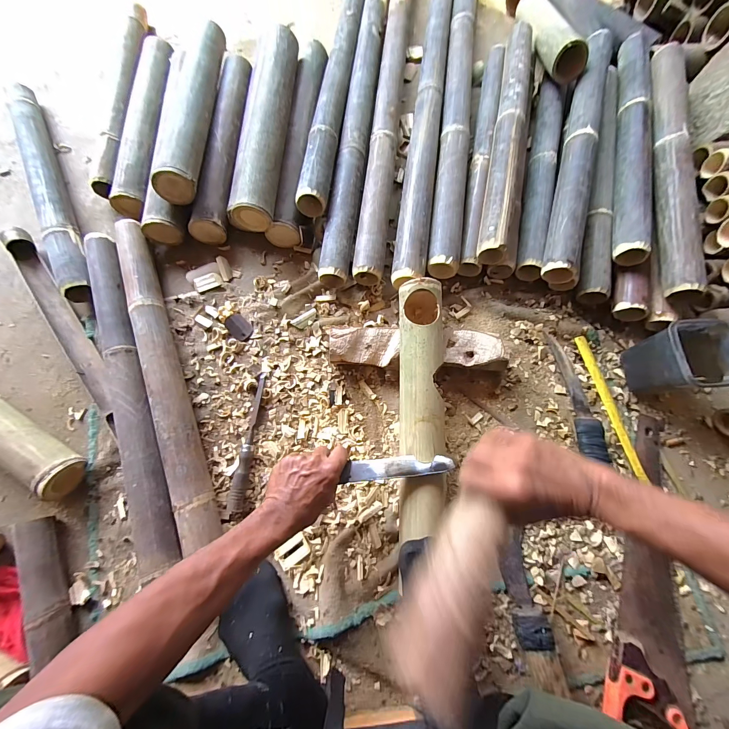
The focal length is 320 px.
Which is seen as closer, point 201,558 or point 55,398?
point 201,558

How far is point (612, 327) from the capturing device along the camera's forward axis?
656mm

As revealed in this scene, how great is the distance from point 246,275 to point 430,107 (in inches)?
22.33

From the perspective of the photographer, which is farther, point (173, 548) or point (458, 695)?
point (173, 548)

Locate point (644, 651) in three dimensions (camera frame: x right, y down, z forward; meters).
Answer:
(0.419, 0.429, 0.479)

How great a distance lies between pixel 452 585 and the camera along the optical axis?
0.29 meters

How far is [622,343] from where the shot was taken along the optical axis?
0.64 metres

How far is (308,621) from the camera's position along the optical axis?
49.8 cm

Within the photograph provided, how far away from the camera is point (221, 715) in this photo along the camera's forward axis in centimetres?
35.3

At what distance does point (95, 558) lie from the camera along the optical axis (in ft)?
1.71

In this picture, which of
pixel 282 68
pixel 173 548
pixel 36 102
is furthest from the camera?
pixel 36 102

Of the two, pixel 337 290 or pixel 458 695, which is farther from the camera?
pixel 337 290

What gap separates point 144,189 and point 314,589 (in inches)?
32.67

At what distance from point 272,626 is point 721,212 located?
1.08 m

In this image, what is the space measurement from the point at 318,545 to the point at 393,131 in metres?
0.88

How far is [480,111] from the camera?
30.30 inches

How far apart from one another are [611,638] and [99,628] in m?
0.67

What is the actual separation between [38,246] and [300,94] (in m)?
0.66

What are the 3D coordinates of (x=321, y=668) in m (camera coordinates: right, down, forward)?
(-0.066, 0.463, 0.488)

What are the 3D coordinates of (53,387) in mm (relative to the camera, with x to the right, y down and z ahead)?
(-589, 43, 606)

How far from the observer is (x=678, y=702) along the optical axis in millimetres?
460

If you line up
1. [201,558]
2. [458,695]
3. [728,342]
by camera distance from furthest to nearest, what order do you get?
[728,342], [201,558], [458,695]

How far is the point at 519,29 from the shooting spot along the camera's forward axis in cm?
75.3
